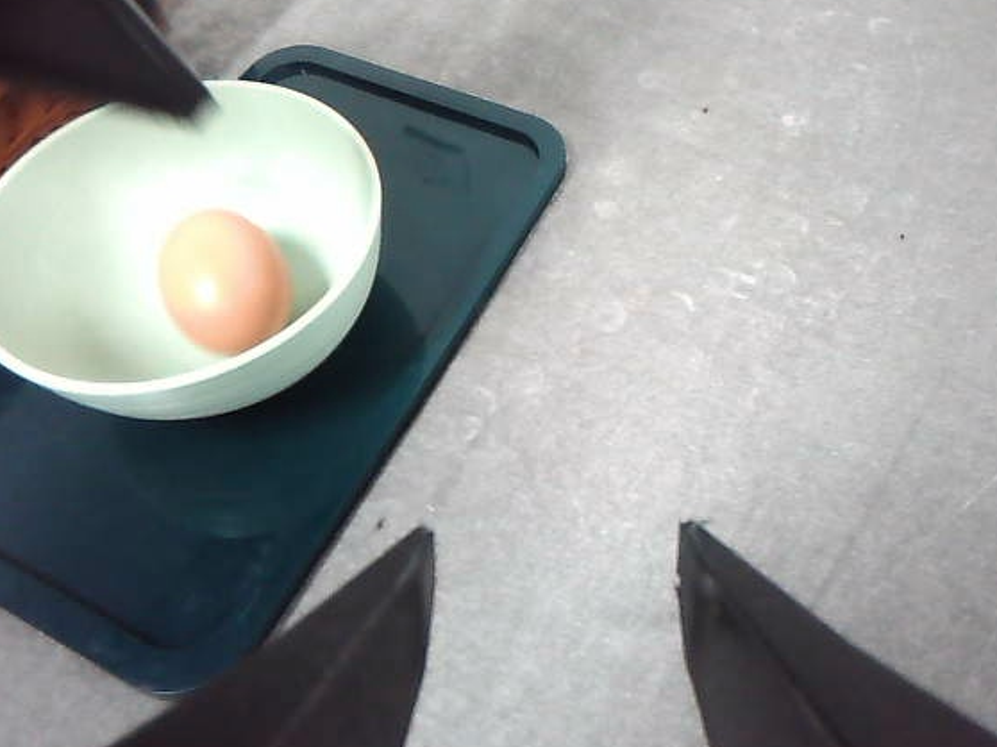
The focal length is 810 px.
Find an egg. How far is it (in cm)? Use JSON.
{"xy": [226, 279], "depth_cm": 27.4}
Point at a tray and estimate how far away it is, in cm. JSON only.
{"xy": [154, 545], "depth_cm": 26.6}
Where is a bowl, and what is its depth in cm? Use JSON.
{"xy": [67, 233], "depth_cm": 28.5}
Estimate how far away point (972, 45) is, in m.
0.40
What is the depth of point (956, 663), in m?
0.25
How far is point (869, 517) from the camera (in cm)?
27.3
